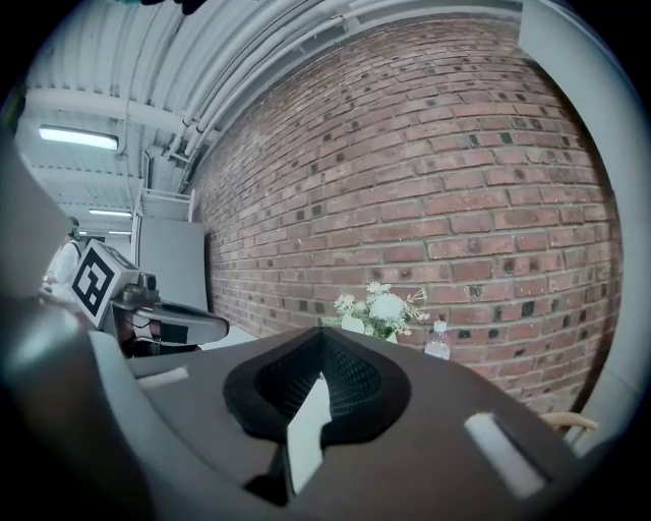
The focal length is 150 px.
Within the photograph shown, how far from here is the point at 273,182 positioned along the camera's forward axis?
0.677m

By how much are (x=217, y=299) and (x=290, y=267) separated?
2.974ft

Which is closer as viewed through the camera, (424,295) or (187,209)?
(424,295)

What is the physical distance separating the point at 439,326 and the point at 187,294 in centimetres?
148.7

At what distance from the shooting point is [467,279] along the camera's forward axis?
0.985ft

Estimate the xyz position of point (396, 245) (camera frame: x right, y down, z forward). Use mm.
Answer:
(194, -31, 399)

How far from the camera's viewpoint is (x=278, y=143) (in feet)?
2.199

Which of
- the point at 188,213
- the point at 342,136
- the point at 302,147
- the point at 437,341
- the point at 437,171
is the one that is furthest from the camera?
the point at 188,213

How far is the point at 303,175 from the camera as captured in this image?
1.880ft

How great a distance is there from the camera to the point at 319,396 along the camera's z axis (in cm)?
36.2

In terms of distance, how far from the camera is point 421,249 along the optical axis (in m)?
0.363

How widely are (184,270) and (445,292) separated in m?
1.504

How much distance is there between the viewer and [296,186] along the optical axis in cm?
59.3

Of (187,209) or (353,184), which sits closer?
(353,184)

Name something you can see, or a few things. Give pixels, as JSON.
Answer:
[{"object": "sheet", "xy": [305, 433]}]

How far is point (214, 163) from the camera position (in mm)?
1235

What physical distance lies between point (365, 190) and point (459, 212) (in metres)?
0.268

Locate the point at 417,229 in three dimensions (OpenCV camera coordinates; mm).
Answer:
(243, -73, 367)
